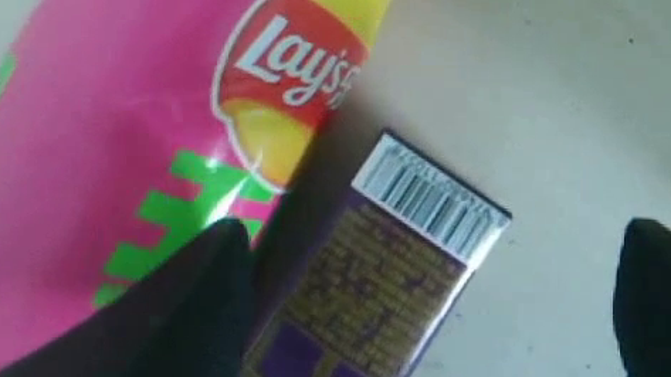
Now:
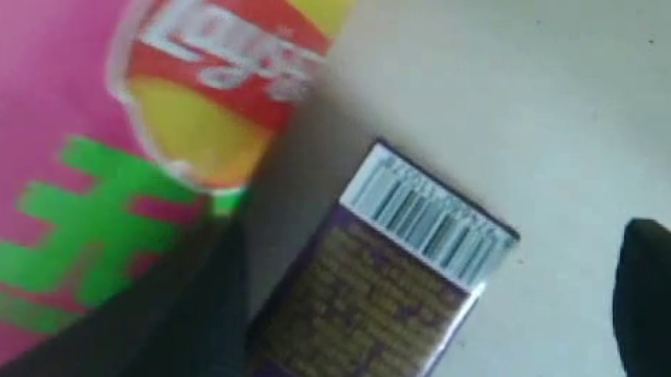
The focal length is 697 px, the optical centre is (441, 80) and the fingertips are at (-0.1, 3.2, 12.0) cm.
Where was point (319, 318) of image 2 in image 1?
[335, 288]
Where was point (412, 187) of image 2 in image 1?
[416, 172]
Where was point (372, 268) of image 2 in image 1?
[381, 244]
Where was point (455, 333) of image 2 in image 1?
[455, 301]
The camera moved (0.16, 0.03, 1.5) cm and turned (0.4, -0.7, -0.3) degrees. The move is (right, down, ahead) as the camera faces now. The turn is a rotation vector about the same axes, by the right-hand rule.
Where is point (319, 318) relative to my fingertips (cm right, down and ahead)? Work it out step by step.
Same point in image 1: (335, 288)
Lens distortion: small
Corrected for the turn = (335, 288) rotated by (-0.4, 0.7, 0.3) degrees = (342, 292)
Parallax in y = 292 − 318 = -26 px
Pixels from centre = 292 − 80 = 212 px
Depth = (focal length × move down − pixels from centre × move ahead) ÷ parallax = (697 × 0.03 − 212 × 1.5) ÷ (-26) = (20.91 − 318) ÷ (-26) = -297.09 ÷ (-26) = 11.4 cm
Right of the camera = (x − centre x) × depth ÷ focal length = (319 − 441) × 11.4 ÷ 697 = -2.0 cm
Down from the camera = (y − centre y) × depth ÷ focal length = (318 − 80) × 11.4 ÷ 697 = 3.9 cm
From the fingertips = (right, down, depth) − fingertips = (-2.0, 3.9, 11.4) − (-0.1, 3.2, 12.0) = (-1.9, 0.7, -0.6) cm
Between the fingers? yes
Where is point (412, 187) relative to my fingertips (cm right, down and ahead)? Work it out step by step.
Same point in image 1: (416, 172)
Lens distortion: small
Corrected for the turn = (416, 172) rotated by (-0.4, 0.7, 0.3) degrees = (424, 177)
Parallax in x = 424 − 412 = 12 px
Pixels from centre = 424 − 441 = -17 px
Depth = (focal length × move right − pixels from centre × move ahead) ÷ parallax = (697 × 0.16 − (-17) × 1.5) ÷ 12 = (111.52 − (-25.5)) ÷ 12 = 137.02 ÷ 12 = 11.4 cm
Right of the camera = (x − centre x) × depth ÷ focal length = (412 − 441) × 11.4 ÷ 697 = -0.5 cm
Down from the camera = (y − centre y) × depth ÷ focal length = (187 − 80) × 11.4 ÷ 697 = 1.8 cm
From the fingertips = (right, down, depth) − fingertips = (-0.5, 1.8, 11.4) − (-0.1, 3.2, 12.0) = (-0.4, -1.4, -0.6) cm
Between the fingers? maybe
